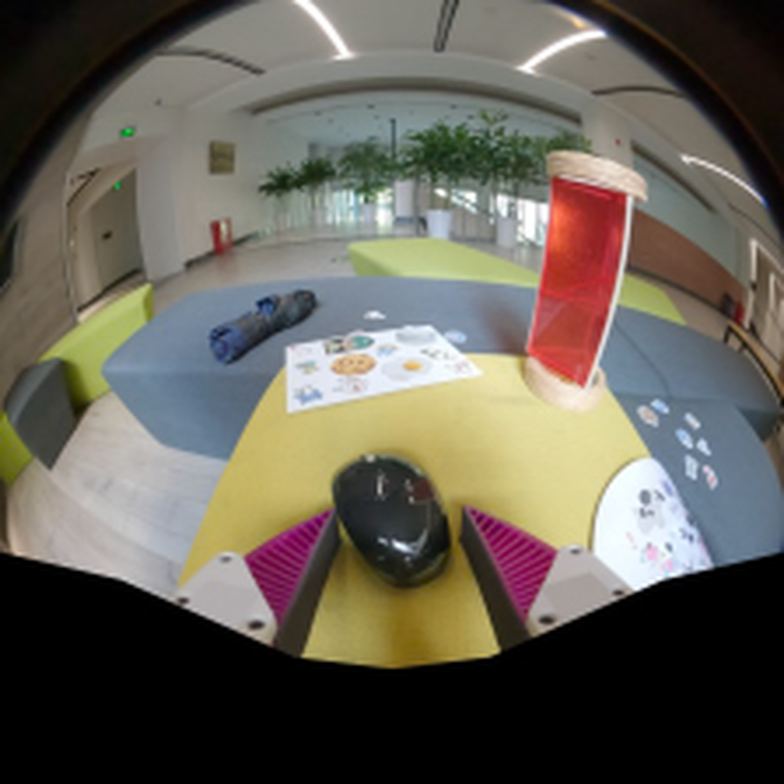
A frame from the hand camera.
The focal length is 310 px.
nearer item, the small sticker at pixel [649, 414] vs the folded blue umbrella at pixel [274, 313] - The small sticker
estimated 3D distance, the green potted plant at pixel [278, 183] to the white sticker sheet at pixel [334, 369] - 657.5 cm
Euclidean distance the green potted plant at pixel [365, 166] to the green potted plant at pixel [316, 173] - 98.2 cm
